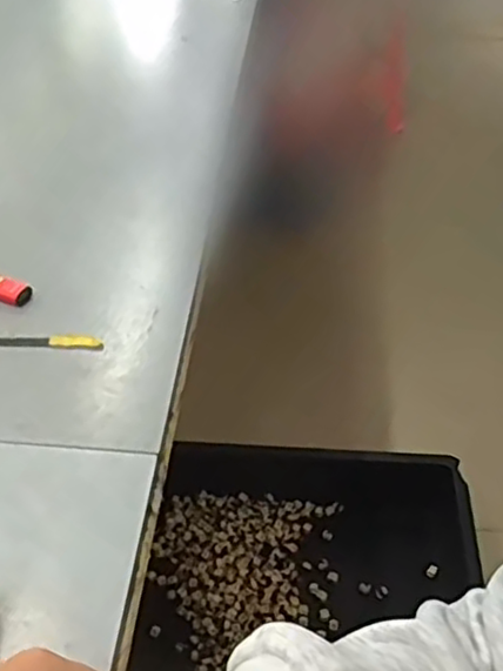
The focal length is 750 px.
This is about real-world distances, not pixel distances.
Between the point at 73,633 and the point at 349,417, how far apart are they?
195.6cm

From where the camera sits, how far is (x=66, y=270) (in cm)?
60.4

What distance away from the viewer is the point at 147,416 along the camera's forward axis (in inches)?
19.15

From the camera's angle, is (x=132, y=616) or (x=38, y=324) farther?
(x=38, y=324)

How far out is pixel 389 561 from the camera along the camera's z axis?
1.118m

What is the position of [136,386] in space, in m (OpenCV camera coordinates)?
(-0.077, 0.036, 0.508)

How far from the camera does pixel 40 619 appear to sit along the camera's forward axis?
372 millimetres

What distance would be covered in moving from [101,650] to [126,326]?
0.255 meters

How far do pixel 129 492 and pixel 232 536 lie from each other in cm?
71.2

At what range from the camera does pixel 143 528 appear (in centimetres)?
42.3

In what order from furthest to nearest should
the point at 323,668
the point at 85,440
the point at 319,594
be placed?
the point at 319,594 > the point at 85,440 > the point at 323,668

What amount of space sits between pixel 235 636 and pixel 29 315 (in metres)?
0.627

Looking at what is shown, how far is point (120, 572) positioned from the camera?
1.298ft

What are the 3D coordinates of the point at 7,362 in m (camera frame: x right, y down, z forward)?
(-0.167, 0.020, 0.521)

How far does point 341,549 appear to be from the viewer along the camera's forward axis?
1120 mm

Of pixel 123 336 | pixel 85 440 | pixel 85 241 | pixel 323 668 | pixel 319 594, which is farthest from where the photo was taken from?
pixel 319 594

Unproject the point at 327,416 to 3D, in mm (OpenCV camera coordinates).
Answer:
(236, 258, 2326)

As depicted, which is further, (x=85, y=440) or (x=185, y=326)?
(x=185, y=326)

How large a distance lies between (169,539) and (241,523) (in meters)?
0.113

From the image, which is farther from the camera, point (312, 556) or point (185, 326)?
point (312, 556)

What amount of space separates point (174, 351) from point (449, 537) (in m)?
0.758

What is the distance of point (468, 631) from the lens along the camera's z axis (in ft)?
1.267

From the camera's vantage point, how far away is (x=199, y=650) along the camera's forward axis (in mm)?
995
